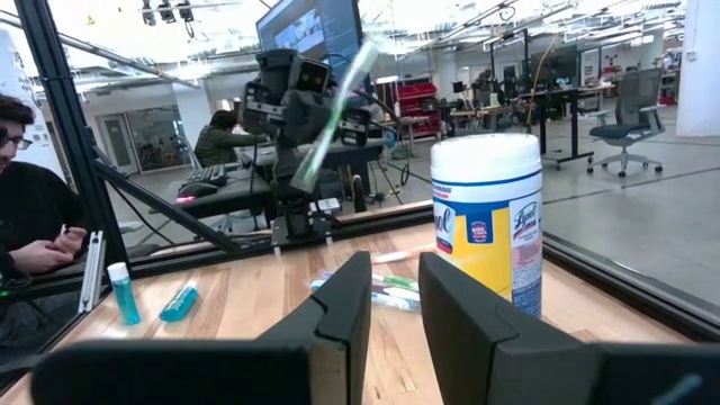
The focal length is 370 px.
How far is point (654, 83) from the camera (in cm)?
376.2
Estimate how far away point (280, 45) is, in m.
1.380
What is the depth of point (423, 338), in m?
0.417
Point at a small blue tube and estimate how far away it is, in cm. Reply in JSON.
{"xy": [176, 309], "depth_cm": 53.6}
